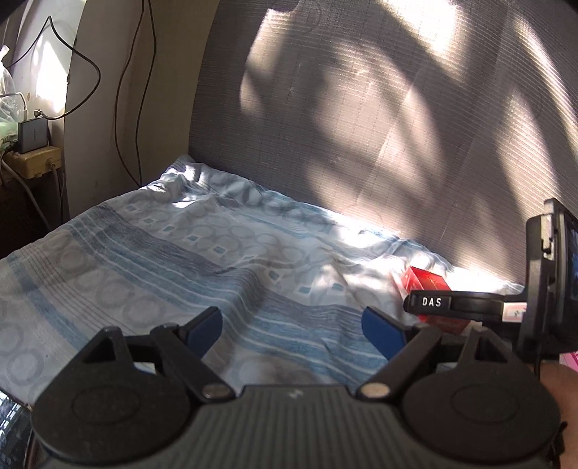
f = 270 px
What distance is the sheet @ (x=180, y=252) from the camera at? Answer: 250 mm
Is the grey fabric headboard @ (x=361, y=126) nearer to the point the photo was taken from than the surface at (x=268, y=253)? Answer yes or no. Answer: no
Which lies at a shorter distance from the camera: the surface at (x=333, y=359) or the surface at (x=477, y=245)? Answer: the surface at (x=333, y=359)
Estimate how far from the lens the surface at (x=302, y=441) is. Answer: 44 mm
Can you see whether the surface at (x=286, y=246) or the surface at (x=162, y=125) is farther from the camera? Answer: the surface at (x=162, y=125)
